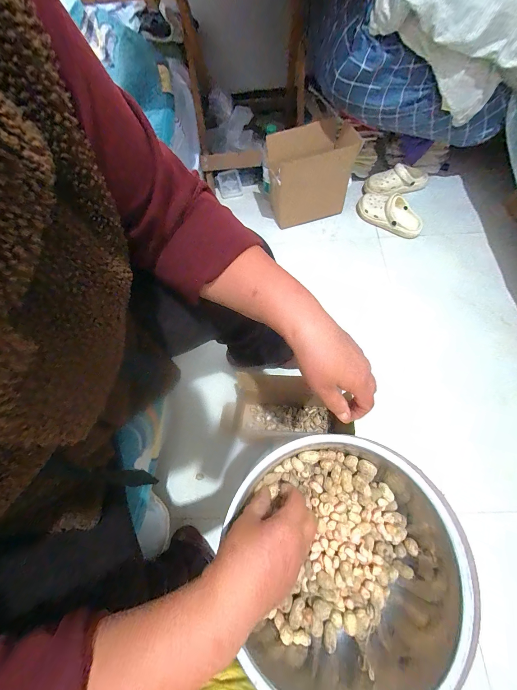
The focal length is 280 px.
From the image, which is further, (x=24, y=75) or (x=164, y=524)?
(x=164, y=524)

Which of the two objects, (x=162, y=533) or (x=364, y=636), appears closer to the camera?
(x=364, y=636)

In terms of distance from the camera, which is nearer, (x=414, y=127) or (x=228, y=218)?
(x=228, y=218)

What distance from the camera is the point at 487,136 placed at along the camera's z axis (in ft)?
2.593

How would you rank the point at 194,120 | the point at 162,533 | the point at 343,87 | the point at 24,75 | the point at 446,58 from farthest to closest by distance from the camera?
the point at 194,120 → the point at 343,87 → the point at 446,58 → the point at 162,533 → the point at 24,75

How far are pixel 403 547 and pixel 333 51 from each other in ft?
3.432

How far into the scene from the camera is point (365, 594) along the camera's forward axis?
1.051 feet

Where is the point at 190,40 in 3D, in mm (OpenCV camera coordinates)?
(-201, -897, 815)

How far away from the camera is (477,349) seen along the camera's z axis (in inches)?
30.59

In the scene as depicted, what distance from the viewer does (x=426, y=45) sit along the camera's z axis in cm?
61.3

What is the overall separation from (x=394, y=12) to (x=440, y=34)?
0.108 meters

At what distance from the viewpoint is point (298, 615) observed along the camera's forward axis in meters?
0.308

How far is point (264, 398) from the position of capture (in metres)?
0.722

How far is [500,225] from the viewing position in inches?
33.56

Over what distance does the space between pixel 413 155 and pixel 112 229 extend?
44.27 inches

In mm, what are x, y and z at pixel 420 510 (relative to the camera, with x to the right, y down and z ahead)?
(205, 210, 350)

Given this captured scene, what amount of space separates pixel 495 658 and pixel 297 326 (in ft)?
2.582

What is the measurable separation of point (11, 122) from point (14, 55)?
3.4 cm

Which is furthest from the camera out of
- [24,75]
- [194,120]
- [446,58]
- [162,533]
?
[194,120]

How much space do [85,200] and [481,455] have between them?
911 millimetres

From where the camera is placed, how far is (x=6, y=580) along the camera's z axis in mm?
242

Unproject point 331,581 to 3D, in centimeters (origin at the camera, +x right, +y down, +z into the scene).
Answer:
(8.4, 27.0, 31.7)

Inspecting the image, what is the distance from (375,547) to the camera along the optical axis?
12.99 inches
